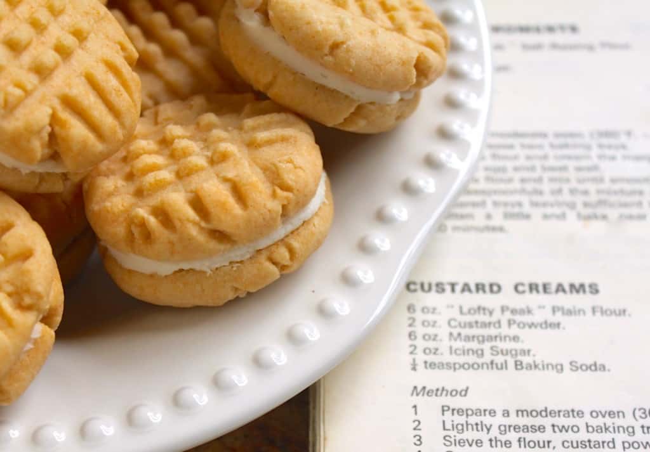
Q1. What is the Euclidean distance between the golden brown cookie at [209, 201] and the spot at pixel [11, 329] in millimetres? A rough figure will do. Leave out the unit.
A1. 44

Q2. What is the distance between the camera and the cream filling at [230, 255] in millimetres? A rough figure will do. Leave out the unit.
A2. 241

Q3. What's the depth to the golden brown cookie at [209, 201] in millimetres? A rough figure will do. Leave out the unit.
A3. 234

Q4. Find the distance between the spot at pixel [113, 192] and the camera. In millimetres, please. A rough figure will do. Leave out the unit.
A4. 243

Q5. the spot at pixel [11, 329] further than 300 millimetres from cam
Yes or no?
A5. no

